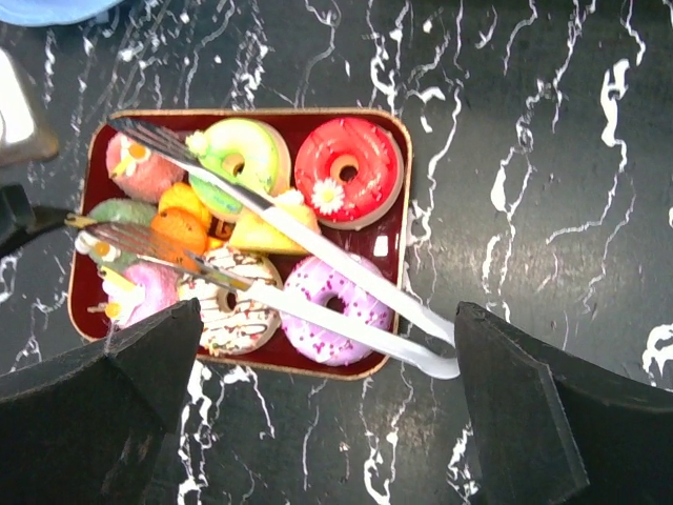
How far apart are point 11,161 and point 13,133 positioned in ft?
0.06

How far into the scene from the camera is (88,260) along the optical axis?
13.49 inches

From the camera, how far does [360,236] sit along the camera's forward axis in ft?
0.98

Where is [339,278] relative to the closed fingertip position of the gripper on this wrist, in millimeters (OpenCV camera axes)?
(6, -4, 122)

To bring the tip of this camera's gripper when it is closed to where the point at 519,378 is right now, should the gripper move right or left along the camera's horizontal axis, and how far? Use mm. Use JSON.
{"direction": "right", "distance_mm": 42}

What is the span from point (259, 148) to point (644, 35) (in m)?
0.24

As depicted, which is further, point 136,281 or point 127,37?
point 127,37

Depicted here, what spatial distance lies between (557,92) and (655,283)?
0.13 metres

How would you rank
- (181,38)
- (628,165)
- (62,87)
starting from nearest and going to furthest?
(628,165) < (181,38) < (62,87)

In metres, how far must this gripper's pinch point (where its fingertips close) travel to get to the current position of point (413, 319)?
0.12

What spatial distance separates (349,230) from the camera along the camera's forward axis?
29.8cm

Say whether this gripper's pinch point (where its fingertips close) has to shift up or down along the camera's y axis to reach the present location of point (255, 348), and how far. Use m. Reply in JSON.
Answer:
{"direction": "down", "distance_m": 0.044}

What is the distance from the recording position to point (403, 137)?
0.29m

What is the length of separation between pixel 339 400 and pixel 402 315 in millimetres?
76

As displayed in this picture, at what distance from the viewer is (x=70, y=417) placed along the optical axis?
0.08 m

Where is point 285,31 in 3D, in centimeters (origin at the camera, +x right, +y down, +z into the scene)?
(-3.7, -16.0, 33.2)

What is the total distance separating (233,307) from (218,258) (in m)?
0.03

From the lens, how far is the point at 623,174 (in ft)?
0.86

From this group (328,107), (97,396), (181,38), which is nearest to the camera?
(97,396)

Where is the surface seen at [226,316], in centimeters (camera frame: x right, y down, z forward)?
(-6.8, 4.0, 28.6)

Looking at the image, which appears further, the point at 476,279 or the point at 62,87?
the point at 62,87

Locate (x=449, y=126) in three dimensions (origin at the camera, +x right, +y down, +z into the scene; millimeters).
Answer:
(73, -81, 292)

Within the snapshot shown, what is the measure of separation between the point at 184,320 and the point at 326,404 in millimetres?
181

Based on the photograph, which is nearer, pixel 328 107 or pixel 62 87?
pixel 328 107

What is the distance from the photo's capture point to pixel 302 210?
0.913 ft

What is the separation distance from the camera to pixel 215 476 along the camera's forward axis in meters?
0.31

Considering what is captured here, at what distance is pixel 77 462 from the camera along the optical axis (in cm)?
8.2
